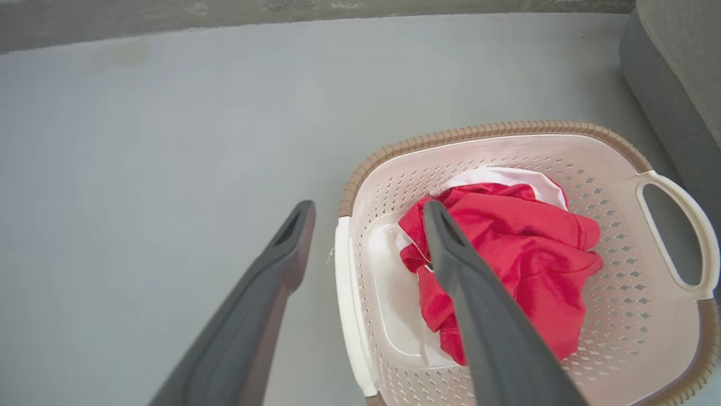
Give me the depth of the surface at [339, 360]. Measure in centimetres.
30.0 centimetres

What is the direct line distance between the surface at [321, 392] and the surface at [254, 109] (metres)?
0.357 metres

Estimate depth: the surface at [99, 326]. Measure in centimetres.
28.3 centimetres

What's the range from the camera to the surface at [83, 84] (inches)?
14.5 inches

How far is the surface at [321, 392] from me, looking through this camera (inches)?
11.4 inches

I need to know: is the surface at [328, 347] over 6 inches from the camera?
yes

